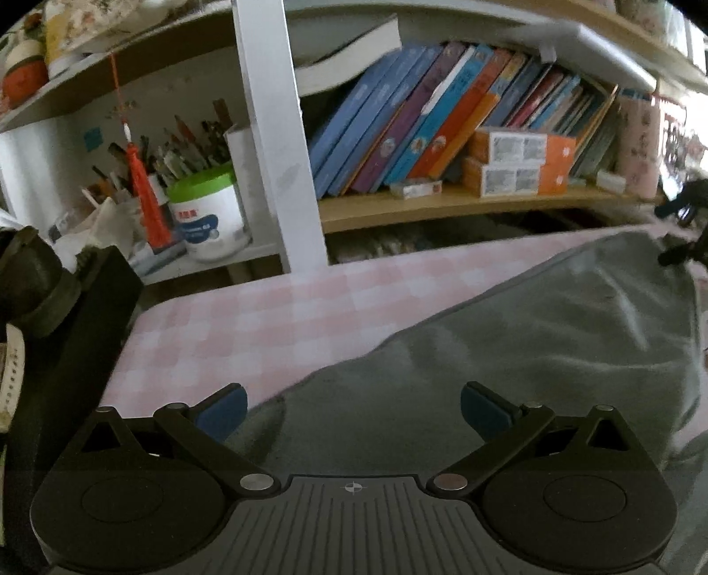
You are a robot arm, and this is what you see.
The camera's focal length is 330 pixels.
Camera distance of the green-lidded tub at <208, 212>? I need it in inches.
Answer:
about 13.3 inches
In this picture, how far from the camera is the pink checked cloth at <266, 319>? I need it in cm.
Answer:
about 27.5 centimetres
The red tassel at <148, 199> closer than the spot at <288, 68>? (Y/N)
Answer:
N
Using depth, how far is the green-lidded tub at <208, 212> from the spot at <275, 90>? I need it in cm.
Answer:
about 16.5 centimetres
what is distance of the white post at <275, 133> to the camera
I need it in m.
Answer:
about 0.252 metres
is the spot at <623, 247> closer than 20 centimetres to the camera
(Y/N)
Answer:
N
